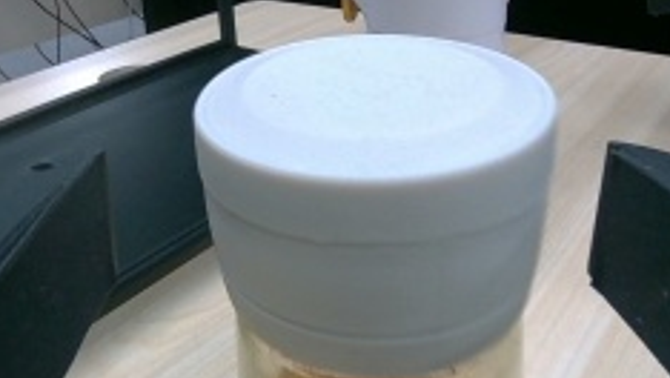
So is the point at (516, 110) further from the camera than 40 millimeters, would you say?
Yes

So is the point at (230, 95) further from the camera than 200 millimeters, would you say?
No

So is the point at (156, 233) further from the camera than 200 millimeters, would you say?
Yes

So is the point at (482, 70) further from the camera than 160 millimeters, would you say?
No

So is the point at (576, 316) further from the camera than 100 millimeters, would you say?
Yes

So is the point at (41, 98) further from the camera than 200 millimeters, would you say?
Yes

